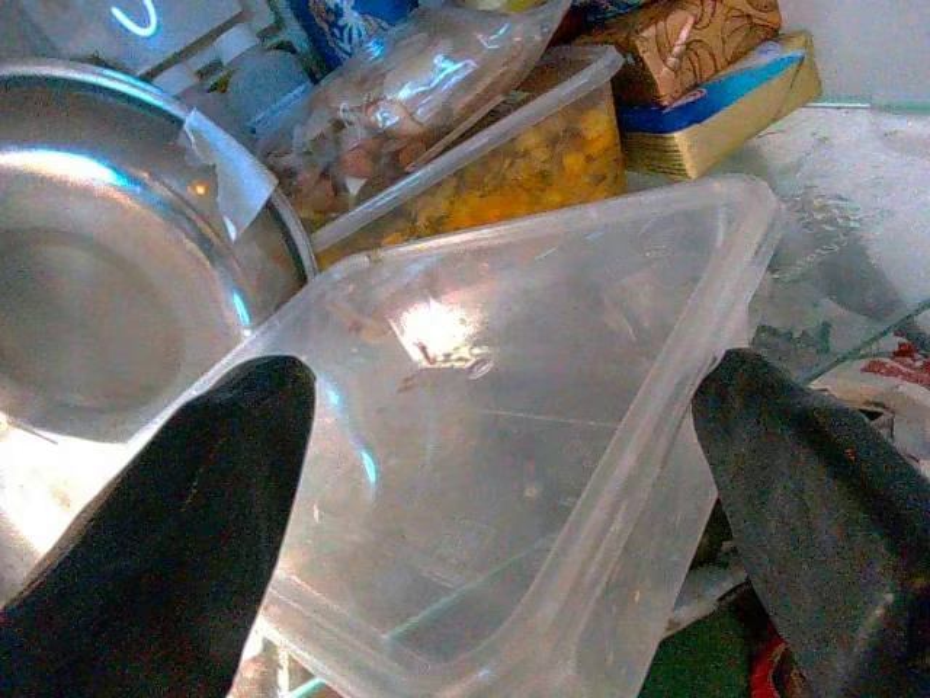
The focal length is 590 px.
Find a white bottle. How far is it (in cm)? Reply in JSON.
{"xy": [269, 83], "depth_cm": 31.9}
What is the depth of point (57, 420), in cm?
23.0
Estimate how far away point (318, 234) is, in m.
0.240
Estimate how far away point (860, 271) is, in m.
0.263
